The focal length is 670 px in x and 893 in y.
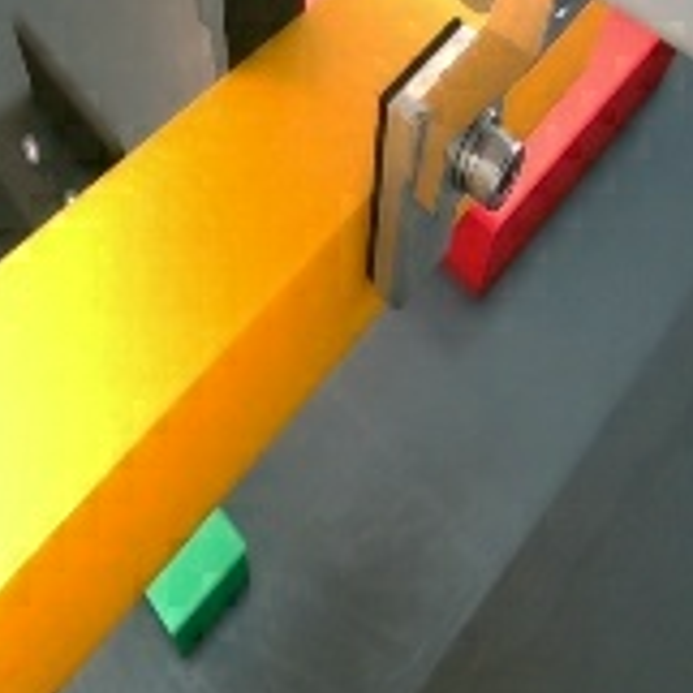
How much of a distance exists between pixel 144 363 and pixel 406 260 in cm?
5.5

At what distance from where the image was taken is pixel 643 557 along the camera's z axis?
0.982 ft

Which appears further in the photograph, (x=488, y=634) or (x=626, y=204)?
(x=626, y=204)

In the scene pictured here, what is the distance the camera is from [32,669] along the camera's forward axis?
10.8 centimetres

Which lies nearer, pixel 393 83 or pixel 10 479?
pixel 10 479

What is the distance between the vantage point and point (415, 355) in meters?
0.399

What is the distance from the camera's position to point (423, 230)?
135mm

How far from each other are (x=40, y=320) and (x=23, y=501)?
25 millimetres

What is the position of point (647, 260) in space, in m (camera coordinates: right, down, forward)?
(0.190, -0.041, 0.439)

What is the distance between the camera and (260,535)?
13.71 inches

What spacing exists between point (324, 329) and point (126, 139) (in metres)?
0.360

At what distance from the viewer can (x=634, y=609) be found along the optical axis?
28.3 centimetres

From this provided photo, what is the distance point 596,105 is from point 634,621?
0.236 m

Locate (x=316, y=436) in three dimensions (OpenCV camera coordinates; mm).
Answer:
(-17, 37, 373)

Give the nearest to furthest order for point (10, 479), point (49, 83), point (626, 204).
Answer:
point (10, 479)
point (49, 83)
point (626, 204)

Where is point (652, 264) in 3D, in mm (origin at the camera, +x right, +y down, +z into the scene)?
(192, -39, 438)

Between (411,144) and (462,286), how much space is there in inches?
12.22

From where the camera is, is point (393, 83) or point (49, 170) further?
point (49, 170)

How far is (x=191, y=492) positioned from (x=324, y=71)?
0.074 m

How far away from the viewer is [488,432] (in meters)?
0.382

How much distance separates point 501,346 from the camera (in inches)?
15.96

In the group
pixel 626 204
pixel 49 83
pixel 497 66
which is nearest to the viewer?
pixel 497 66

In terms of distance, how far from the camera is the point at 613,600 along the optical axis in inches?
11.44
